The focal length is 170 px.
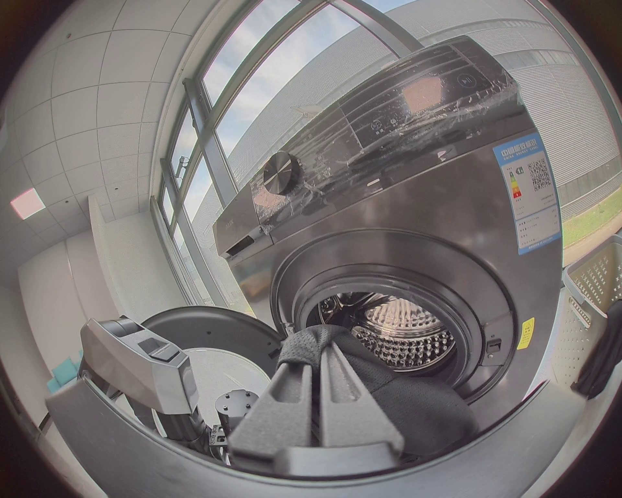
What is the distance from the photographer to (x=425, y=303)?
0.181 m

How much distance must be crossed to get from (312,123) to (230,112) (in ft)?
5.362

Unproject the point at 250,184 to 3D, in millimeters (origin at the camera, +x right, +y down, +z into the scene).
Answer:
(-108, -112, 276)

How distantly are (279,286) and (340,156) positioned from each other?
25.8cm

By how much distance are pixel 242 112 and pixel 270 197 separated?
1460 millimetres

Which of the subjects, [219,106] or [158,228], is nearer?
[219,106]

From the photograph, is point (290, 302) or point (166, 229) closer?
point (290, 302)

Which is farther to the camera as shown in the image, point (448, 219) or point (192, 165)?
point (192, 165)

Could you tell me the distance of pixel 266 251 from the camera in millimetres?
301

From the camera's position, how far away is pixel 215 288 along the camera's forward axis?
7.628 feet

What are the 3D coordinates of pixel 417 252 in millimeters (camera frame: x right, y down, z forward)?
(120, 5, 173)

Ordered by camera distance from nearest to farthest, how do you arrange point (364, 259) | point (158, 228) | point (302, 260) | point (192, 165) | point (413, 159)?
point (413, 159) → point (364, 259) → point (302, 260) → point (192, 165) → point (158, 228)

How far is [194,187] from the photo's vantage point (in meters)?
1.905

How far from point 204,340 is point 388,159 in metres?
0.425

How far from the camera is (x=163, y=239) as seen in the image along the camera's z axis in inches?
123.23

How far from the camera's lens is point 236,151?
1.288 metres

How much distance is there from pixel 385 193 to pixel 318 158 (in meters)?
0.088

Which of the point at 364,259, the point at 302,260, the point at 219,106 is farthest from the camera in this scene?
the point at 219,106

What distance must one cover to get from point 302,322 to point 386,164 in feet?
1.031

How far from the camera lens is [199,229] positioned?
2.170 meters

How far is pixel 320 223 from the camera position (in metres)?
0.222

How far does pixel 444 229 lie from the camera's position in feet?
0.475

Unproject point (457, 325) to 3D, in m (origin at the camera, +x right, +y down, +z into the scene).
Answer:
(0.192, 0.101, 0.165)
